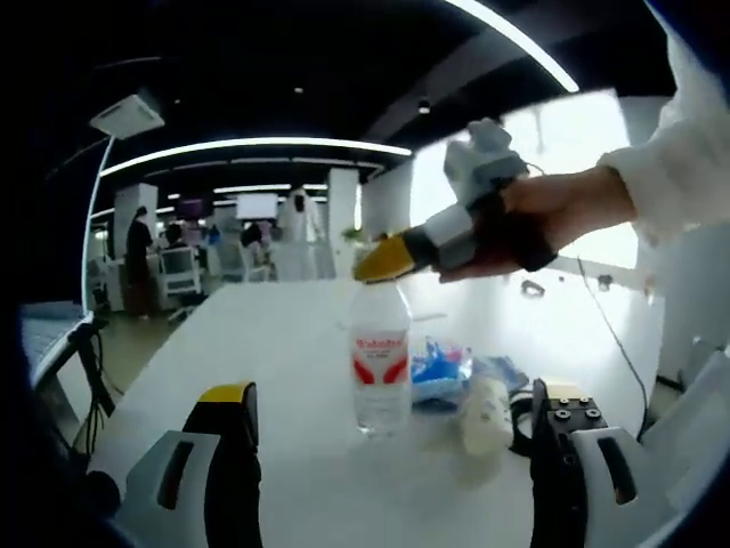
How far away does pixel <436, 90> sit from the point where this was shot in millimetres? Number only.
2393
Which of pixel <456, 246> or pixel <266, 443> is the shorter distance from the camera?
pixel <456, 246>
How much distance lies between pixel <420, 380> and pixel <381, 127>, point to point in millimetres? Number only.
4192
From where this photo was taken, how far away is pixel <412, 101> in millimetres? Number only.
2665
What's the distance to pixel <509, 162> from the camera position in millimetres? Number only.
176
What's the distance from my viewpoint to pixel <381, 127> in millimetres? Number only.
3484
